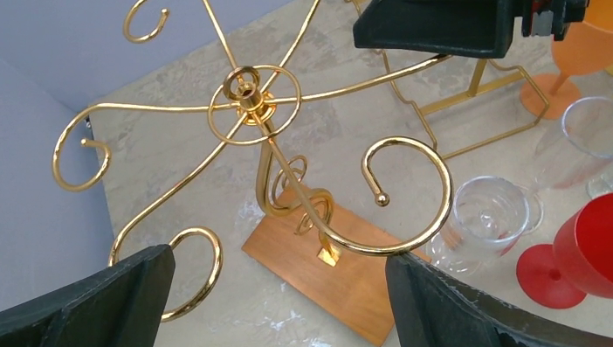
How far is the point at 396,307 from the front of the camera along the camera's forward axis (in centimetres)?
12.4

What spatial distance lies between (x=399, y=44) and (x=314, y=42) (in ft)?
1.578

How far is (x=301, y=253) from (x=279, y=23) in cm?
42.0

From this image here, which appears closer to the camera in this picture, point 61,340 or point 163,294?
point 61,340

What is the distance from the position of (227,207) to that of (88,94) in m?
0.362

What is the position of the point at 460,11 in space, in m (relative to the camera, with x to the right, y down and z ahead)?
(0.067, -0.071, 0.166)

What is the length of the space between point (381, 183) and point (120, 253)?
0.396 metres

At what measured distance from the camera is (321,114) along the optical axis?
58.2 cm

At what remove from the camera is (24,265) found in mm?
422

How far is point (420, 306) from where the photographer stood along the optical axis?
4.01 inches

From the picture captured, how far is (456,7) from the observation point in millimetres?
167

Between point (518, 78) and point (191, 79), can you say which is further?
point (191, 79)

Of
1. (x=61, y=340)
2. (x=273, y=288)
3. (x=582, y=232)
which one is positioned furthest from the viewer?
(x=273, y=288)

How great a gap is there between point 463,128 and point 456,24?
39.7cm

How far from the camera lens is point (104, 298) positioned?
0.293 feet

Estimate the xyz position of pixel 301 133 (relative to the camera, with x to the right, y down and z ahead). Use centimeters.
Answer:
(-0.8, -6.1, 57.6)

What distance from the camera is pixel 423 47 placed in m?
0.179

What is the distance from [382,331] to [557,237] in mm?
208

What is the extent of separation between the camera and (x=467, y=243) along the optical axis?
32.3 cm

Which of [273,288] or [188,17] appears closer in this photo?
[273,288]

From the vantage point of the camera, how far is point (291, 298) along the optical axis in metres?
0.483

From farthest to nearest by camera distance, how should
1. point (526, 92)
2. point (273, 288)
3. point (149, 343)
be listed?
point (526, 92) → point (273, 288) → point (149, 343)

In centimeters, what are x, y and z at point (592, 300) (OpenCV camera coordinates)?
(32.2, 14.3, 42.5)
